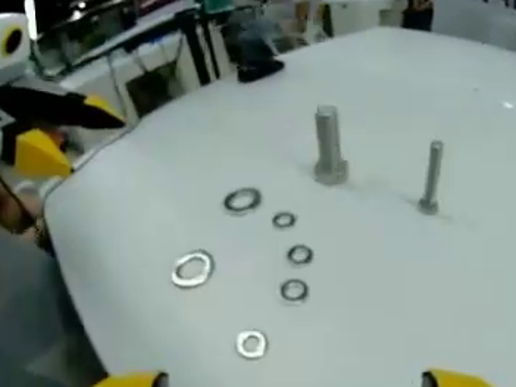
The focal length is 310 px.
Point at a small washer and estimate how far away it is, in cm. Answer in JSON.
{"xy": [244, 200], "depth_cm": 28.1}
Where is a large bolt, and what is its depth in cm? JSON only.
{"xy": [332, 165], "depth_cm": 26.9}
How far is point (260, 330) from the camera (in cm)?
18.6
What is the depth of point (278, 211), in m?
0.26
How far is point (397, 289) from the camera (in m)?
0.19
